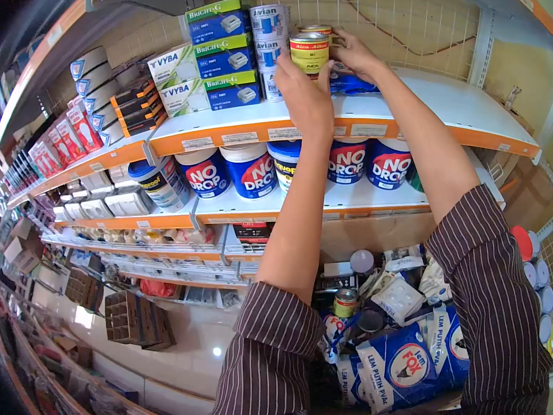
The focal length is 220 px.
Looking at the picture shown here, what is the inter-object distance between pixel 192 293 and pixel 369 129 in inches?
55.95

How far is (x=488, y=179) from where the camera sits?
17.85 inches

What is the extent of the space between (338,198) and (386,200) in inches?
4.44

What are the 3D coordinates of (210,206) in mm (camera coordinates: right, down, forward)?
(-161, -3, 520)

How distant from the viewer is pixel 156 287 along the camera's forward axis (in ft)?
3.80

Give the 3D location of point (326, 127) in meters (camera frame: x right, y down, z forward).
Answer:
(0.058, -0.097, 0.248)

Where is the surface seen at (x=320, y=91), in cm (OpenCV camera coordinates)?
(5.4, -15.0, 25.2)

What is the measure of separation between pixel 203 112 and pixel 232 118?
70mm

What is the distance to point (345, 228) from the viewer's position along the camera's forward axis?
1.475 feet

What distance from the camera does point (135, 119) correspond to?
13.70 inches

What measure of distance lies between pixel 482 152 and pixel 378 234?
1.817 ft

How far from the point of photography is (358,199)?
472 mm

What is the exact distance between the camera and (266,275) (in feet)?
0.62

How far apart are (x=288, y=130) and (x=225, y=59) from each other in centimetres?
16.1

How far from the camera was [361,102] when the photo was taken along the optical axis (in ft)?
0.99

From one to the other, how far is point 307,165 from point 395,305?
1.325ft

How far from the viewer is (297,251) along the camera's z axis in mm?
199

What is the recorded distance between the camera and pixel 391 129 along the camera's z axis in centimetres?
28.7

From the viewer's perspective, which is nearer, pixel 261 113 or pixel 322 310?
pixel 261 113
